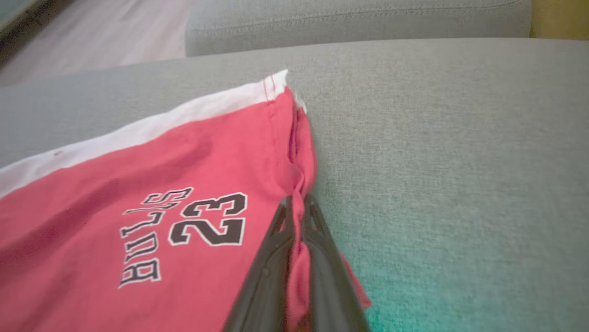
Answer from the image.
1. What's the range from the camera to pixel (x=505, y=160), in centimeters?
12.6
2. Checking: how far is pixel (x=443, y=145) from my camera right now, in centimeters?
13.7
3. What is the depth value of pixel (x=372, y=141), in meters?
0.146
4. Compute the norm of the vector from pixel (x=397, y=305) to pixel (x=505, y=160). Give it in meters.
0.104
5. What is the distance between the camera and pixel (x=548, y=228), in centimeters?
10.5
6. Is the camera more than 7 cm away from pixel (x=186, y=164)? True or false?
True.
